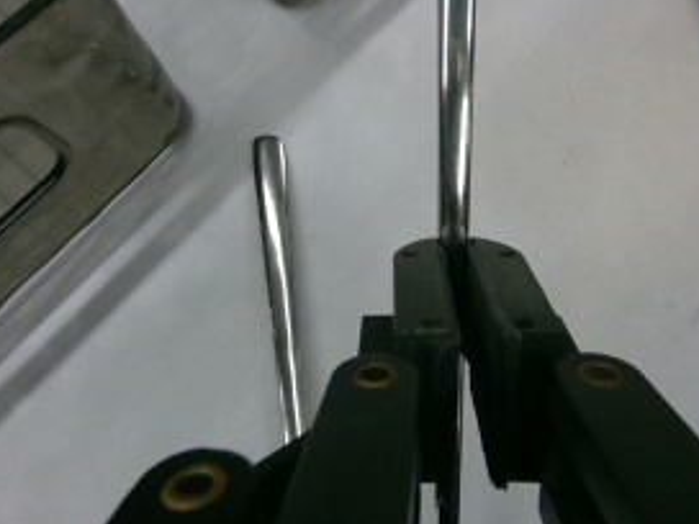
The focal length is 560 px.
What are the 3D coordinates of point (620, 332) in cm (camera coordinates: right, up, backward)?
(8.6, -2.2, -16.9)

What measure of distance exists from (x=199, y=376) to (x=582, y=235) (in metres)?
0.13

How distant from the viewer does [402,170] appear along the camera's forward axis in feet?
0.59

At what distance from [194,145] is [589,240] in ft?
0.43

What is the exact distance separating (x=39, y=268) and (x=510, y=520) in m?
0.16

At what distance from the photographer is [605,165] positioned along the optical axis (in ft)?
0.58

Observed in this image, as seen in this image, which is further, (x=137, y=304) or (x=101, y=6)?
(x=137, y=304)

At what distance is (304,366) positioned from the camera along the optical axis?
17.4cm

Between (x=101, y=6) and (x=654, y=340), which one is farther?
(x=654, y=340)

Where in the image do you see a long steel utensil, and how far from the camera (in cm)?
(456, 119), 9.1 cm

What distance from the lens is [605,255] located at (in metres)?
0.17

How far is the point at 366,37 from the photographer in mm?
189

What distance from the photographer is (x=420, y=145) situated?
0.18m

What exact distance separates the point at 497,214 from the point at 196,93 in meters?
0.11

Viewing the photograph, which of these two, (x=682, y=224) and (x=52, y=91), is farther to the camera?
(x=682, y=224)

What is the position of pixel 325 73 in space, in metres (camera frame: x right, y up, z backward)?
(-0.008, 0.064, -0.188)

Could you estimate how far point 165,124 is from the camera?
6.82 inches

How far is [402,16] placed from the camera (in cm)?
18.9

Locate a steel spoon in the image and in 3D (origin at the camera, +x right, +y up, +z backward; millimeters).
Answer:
(278,247), at (-22, 5, -178)
